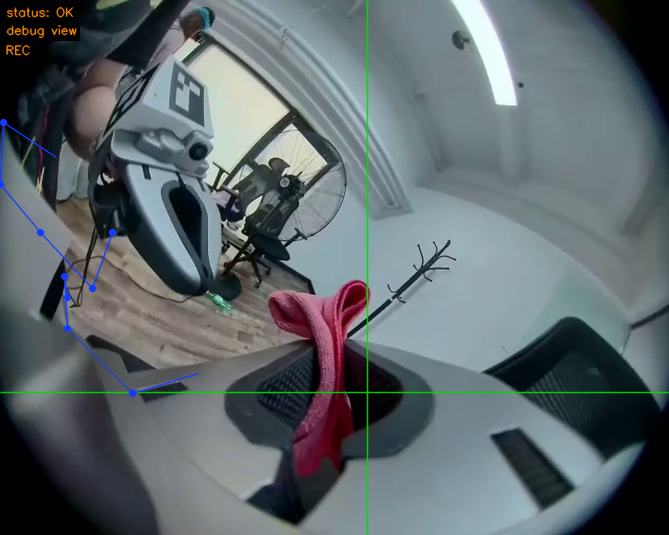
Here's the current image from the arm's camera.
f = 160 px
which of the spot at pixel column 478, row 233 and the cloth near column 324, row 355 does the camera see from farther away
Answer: the spot at pixel column 478, row 233
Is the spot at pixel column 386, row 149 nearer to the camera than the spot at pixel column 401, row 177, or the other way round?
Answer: the spot at pixel column 386, row 149
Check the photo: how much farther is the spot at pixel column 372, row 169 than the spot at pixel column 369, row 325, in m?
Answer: approximately 0.44 metres
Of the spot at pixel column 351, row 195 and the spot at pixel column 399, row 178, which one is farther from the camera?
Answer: the spot at pixel column 351, row 195
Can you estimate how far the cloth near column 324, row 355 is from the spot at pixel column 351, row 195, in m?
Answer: approximately 2.52 metres
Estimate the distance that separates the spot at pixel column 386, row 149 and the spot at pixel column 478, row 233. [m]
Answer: approximately 1.38 metres
